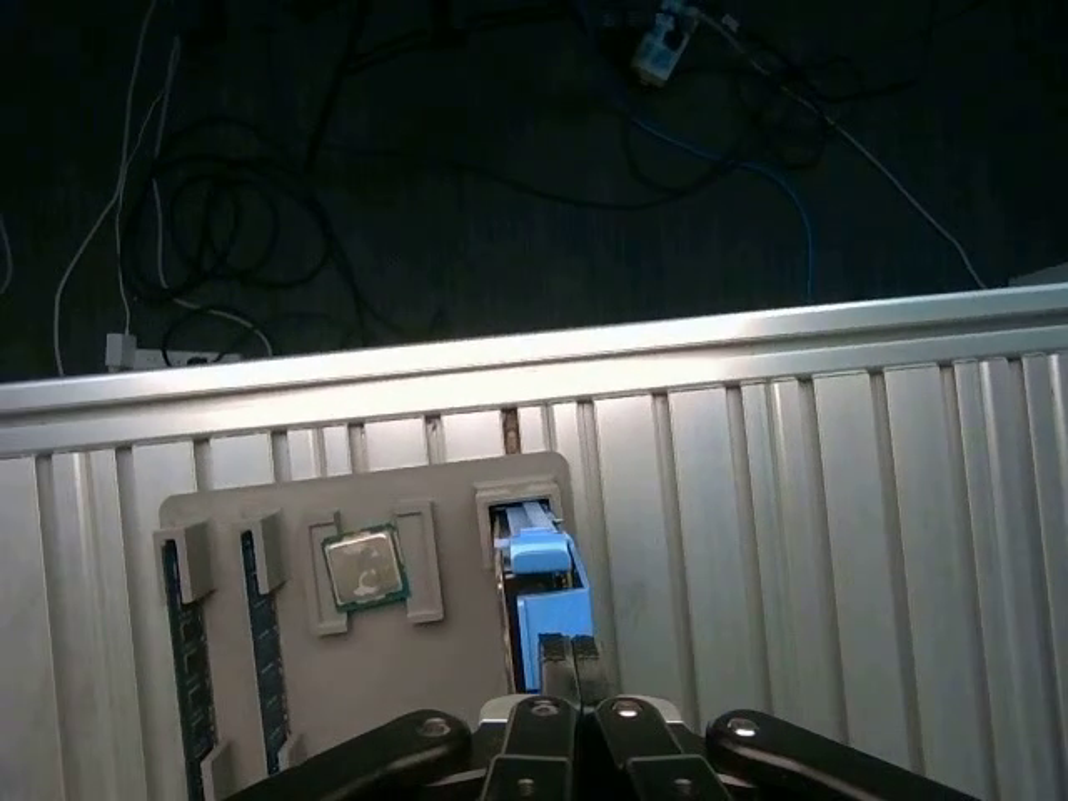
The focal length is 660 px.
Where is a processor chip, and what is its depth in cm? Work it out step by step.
Pixel: (364, 566)
Endpoints: (357, 532), (373, 604)
Size in the image = sqrt((373 - 357)^2 + (604 - 532)^2) = 74 px
Actual size ≈ 3.6 cm
Distance = focal length * actual size / size in the image = 660 * 3.6 / 74 = 32.1 cm
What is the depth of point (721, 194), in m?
1.193
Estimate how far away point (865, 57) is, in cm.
120.9
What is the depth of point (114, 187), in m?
1.161
